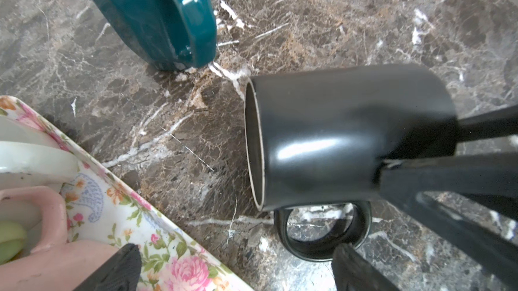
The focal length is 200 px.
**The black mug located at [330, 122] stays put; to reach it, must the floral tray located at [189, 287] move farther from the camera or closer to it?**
closer

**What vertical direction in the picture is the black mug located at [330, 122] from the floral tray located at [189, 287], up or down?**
up

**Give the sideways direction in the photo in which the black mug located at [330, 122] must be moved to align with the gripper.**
left

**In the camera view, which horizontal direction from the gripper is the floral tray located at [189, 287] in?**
left

